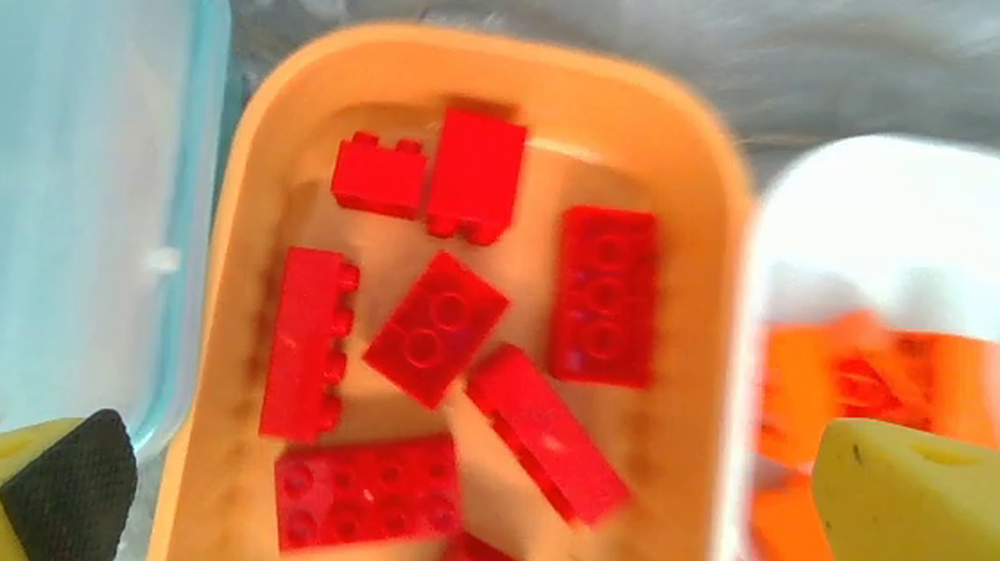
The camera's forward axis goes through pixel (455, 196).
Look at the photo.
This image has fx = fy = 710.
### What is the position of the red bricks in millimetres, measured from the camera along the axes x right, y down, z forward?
[-5, 50, 246]

